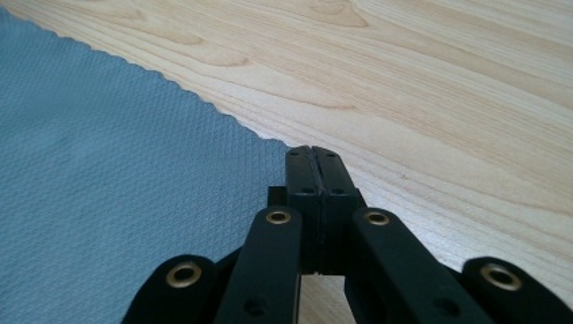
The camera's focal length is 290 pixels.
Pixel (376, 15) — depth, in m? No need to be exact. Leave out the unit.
0.18
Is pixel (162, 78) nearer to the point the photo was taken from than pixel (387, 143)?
No
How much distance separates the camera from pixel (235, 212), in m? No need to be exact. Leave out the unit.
0.12
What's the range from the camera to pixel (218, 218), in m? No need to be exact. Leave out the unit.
0.12
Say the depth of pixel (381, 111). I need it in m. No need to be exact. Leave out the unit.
0.15
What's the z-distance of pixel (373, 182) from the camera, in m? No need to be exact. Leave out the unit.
0.13
